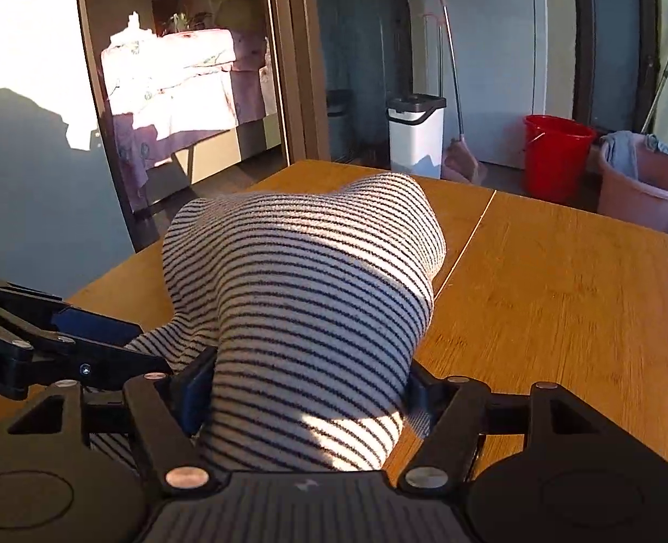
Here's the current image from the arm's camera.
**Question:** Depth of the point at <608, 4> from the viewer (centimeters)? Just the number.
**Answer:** 120.6

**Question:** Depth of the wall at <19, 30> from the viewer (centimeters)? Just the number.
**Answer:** 43.7

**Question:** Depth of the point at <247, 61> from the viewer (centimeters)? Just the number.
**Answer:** 166.9

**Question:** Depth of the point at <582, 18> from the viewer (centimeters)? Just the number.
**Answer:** 132.1

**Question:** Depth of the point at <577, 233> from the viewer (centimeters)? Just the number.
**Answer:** 34.8

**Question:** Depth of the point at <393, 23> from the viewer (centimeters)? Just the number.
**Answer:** 171.4

